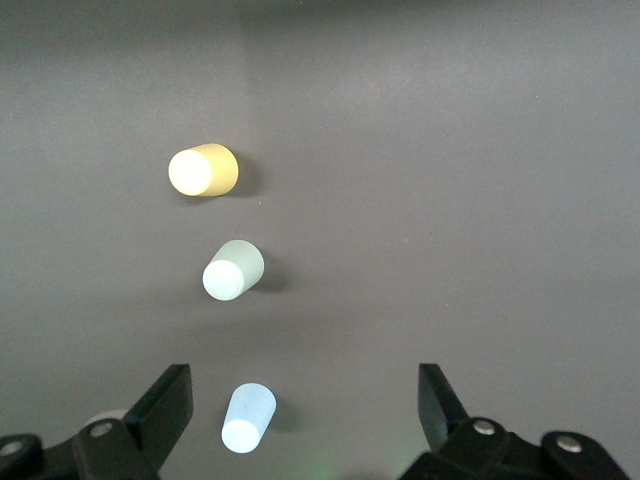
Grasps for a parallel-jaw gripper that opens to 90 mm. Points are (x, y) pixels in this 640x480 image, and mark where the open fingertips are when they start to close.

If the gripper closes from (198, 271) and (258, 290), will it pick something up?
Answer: Yes

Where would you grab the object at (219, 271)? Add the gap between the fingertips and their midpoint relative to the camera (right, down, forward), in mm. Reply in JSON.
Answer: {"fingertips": [[209, 252], [254, 292]], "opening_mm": 82, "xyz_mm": [-125, 43, 535]}

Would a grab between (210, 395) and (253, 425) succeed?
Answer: No

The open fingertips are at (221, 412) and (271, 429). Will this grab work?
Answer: Yes

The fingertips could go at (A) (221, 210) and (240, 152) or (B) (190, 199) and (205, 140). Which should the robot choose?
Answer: B

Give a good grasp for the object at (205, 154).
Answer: [[197, 140], [208, 203]]

